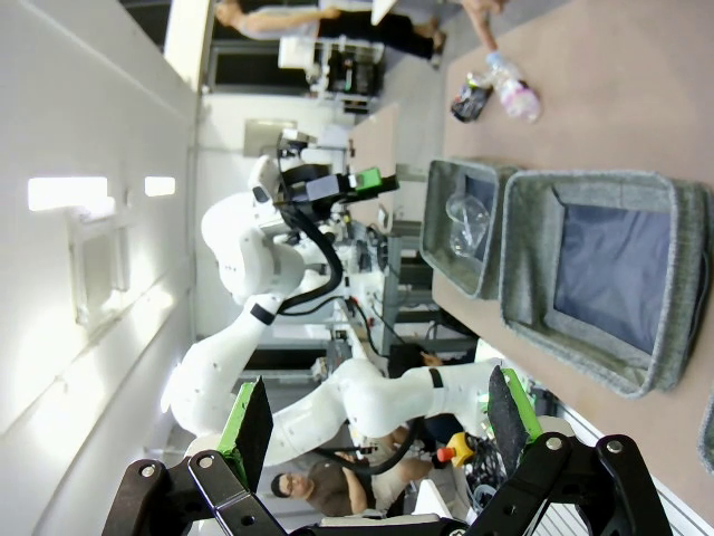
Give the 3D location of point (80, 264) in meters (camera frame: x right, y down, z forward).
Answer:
(-1.766, -0.093, 2.209)

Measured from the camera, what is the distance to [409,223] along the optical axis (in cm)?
202.6

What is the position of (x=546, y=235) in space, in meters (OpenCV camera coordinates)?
(0.282, -0.064, 0.555)

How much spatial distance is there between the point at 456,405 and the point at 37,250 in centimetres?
214.9

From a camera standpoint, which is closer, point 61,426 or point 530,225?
point 530,225

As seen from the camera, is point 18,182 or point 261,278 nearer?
point 261,278

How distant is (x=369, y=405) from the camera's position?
2.643 feet

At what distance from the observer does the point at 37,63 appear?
56.01 inches

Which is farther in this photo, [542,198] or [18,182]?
[18,182]

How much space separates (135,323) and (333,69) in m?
3.556

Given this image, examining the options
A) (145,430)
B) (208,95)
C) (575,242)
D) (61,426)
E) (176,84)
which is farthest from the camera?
(208,95)

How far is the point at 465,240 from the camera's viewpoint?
0.822 m

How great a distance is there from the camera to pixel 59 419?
1.828 meters

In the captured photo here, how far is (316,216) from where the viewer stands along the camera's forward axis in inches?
24.19

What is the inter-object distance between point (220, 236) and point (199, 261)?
198.58 inches

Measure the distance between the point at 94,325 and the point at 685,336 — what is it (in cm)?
301.4

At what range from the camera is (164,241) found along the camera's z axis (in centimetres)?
408.9

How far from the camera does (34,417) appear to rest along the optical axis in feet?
5.132

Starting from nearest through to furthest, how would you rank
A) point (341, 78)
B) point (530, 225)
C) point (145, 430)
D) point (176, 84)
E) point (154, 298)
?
point (530, 225), point (145, 430), point (154, 298), point (176, 84), point (341, 78)

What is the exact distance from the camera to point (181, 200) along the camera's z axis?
15.281 feet

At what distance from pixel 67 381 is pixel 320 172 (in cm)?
231.0

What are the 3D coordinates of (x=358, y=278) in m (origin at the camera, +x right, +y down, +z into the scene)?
(0.016, 0.000, 1.947)

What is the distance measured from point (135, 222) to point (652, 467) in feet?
12.264
